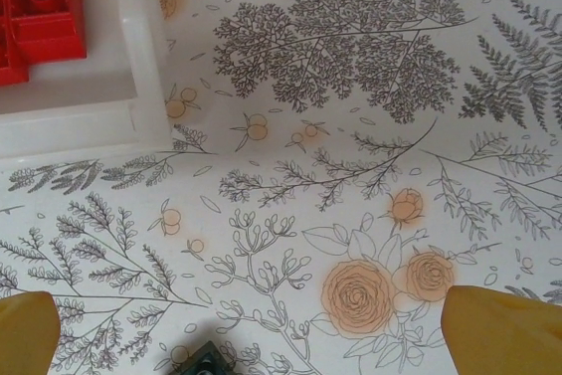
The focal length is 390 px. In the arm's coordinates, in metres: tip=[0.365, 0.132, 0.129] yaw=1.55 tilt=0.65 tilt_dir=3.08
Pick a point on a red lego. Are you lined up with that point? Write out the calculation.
Red lego: at (12, 15)
Where the gripper would land, going straight down: (243, 275)
Gap right in the picture ~ -0.115 m
Gap up in the picture ~ 0.132 m
Picture right, in the arm's axes = (cos(yaw), sin(yaw)) = (cos(1.55), sin(1.55)) = (0.021, 1.000)
Picture up, in the arm's axes = (-sin(yaw), cos(yaw)) = (-1.000, 0.021)
Move = gap right * picture right + gap up * picture up = -0.115 * (0.021, 1.000) + 0.132 * (-1.000, 0.021) = (-0.134, -0.112) m
Goal = tip + move = (0.365, 0.132) + (-0.134, -0.112) = (0.231, 0.020) m
Length of the move = sqrt((-0.134)**2 + (-0.112)**2) = 0.175 m
Lined up (within 0.02 m)? 0.175 >= 0.02, so no
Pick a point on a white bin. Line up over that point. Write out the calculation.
White bin: at (96, 106)
Where the gripper would land, going straight down: (243, 275)
Gap right in the picture ~ -0.064 m
Gap up in the picture ~ 0.077 m
Picture right, in the arm's axes = (cos(yaw), sin(yaw)) = (cos(1.55), sin(1.55)) = (0.021, 1.000)
Picture up, in the arm's axes = (-sin(yaw), cos(yaw)) = (-1.000, 0.021)
Move = gap right * picture right + gap up * picture up = -0.064 * (0.021, 1.000) + 0.077 * (-1.000, 0.021) = (-0.078, -0.062) m
Goal = tip + move = (0.365, 0.132) + (-0.078, -0.062) = (0.287, 0.070) m
Length of the move = sqrt((-0.078)**2 + (-0.062)**2) = 0.100 m
Lined up before the move (within 0.02 m)? 0.100 >= 0.02, so no
